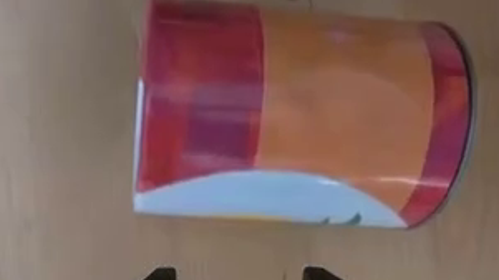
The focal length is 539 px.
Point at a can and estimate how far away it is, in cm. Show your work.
Location: (299, 108)
Edges: (138, 103), (471, 127)
Span in the image = sqrt((471 - 138)**2 + (127 - 103)**2) = 334 px
Actual span ~ 8.8 cm
Depth = focal length * actual span / span in the image = 539 * 8.8 / 334 = 14.2 cm
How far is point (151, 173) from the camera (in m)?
0.136
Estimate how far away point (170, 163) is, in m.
0.135
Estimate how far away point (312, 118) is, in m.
0.134
